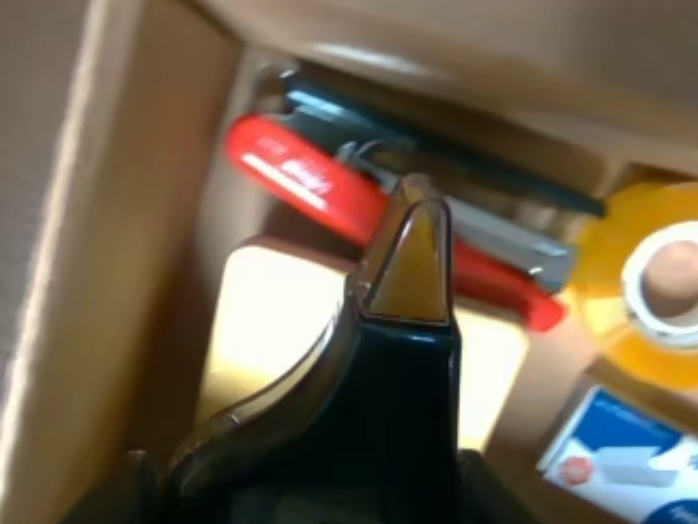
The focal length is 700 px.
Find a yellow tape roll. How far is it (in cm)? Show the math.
Pixel: (690, 351)
Opposite edges: (686, 183), (686, 387)
Apparent span = 387 - 183 = 204 px
Physical span ≈ 5.5 cm
Depth = focal length · physical span / apparent span = 700 · 5.5 / 204 = 18.9 cm
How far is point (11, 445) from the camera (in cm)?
12.1
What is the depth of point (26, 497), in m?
0.14
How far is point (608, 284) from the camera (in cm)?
18.6
